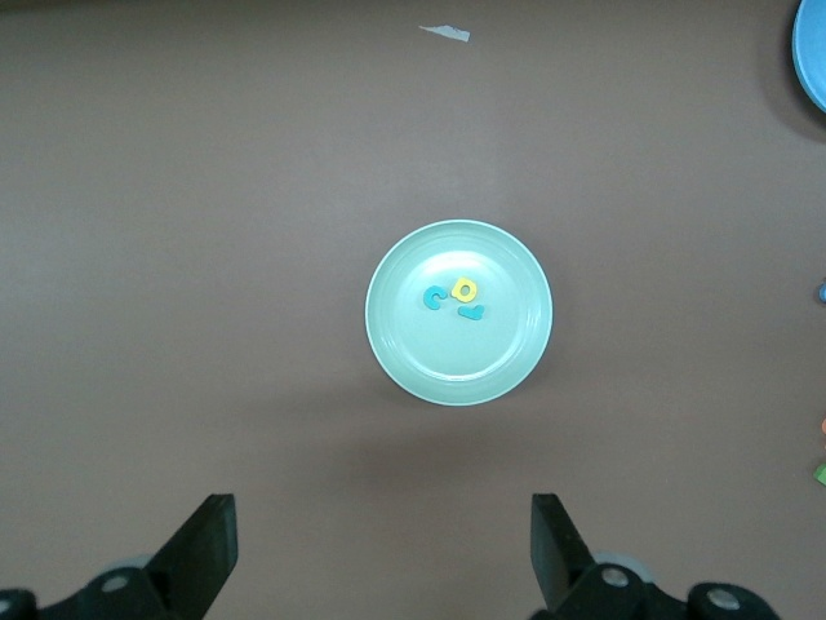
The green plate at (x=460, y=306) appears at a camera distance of 54.9 cm.
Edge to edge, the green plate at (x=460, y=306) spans 19.8 cm.
